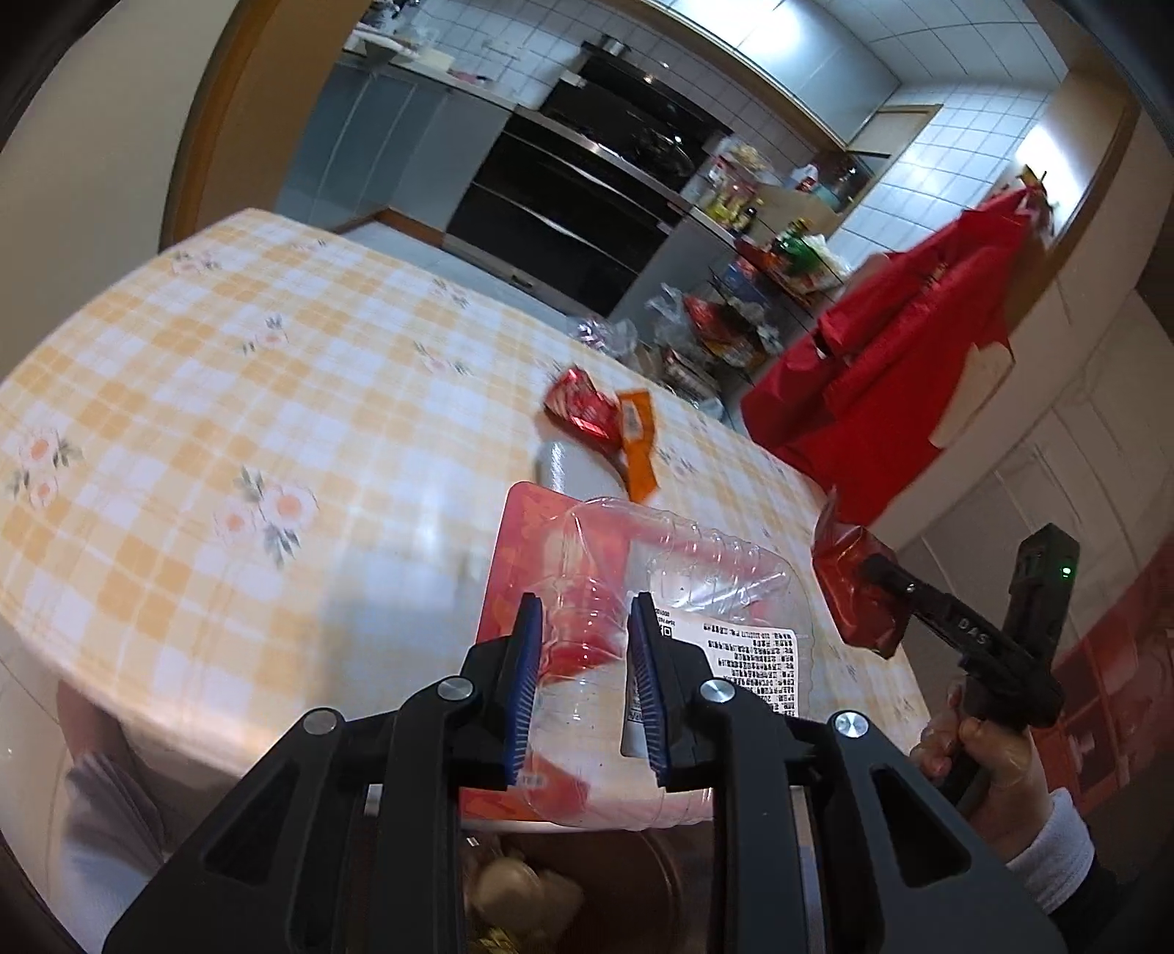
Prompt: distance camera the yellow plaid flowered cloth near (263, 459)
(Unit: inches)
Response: 9.7 in, roughly.

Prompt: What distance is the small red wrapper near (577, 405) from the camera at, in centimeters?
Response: Approximately 45.0 cm.

